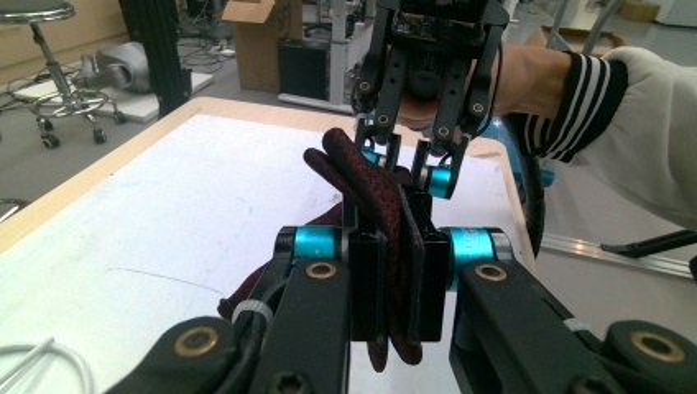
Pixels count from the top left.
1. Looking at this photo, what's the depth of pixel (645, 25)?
383.7 centimetres
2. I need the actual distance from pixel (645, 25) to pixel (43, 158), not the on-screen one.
537.7 centimetres
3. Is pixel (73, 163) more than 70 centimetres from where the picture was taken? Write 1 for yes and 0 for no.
1
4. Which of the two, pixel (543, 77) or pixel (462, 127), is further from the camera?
pixel (543, 77)
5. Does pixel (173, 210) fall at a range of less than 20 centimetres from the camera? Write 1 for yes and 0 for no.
0
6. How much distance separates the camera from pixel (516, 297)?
6.3 centimetres
